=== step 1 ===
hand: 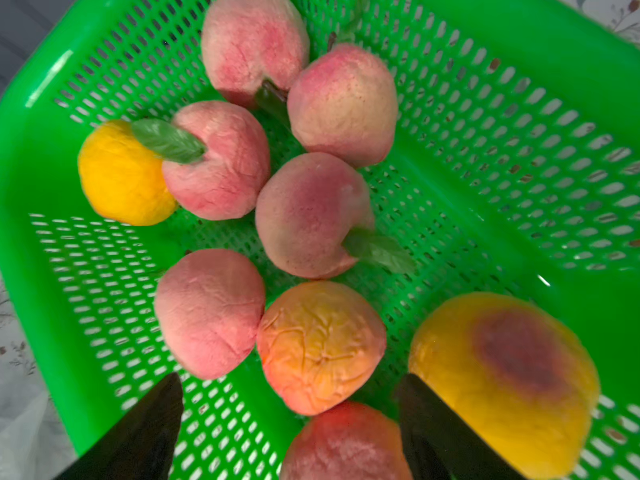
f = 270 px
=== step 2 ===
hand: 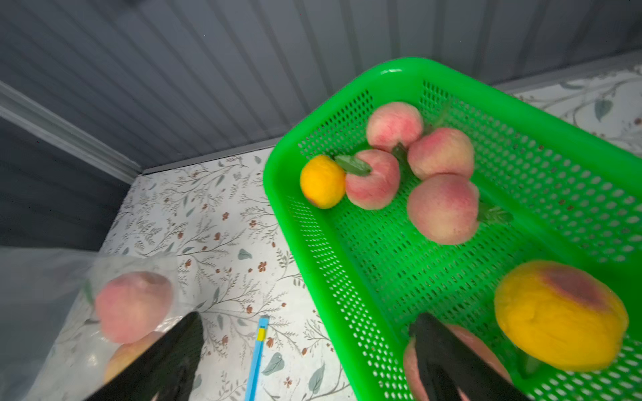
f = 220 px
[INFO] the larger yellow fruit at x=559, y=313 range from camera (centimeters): 16.2
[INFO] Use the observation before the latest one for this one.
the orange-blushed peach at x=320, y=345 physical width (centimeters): 6.1
